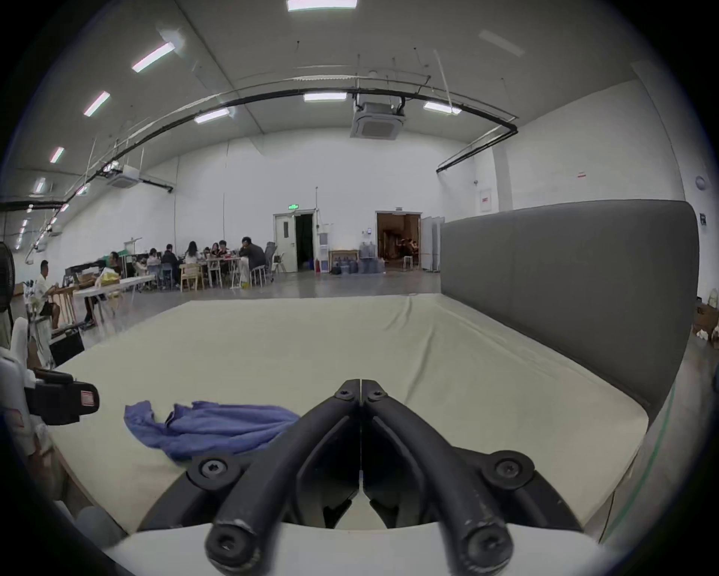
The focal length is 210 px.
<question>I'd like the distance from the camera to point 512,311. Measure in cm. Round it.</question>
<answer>75 cm</answer>
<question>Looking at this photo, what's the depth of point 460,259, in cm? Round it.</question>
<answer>119 cm</answer>
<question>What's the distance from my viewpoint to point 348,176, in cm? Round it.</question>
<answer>644 cm</answer>
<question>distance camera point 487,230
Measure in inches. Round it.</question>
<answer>35 in</answer>
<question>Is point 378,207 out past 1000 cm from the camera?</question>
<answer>no</answer>
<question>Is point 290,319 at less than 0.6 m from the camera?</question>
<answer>no</answer>
